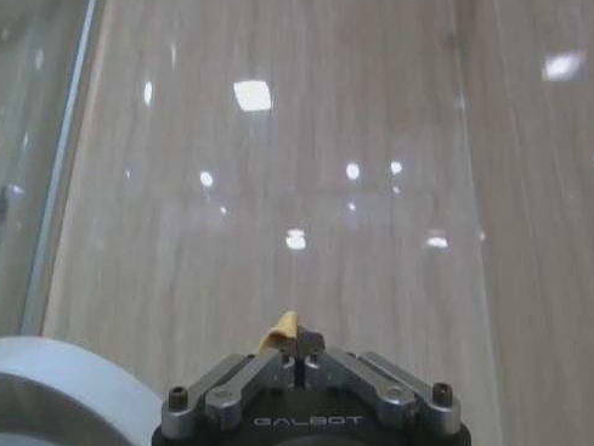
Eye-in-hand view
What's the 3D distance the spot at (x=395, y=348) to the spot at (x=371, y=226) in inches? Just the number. 8.6
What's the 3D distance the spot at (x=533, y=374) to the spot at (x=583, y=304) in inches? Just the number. 7.3
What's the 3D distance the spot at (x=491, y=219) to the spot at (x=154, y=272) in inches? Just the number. 30.6
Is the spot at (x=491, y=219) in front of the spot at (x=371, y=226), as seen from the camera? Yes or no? yes
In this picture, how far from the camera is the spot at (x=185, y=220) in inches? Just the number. 40.2
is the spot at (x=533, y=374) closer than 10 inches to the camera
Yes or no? no
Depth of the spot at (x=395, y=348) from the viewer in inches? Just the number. 34.0
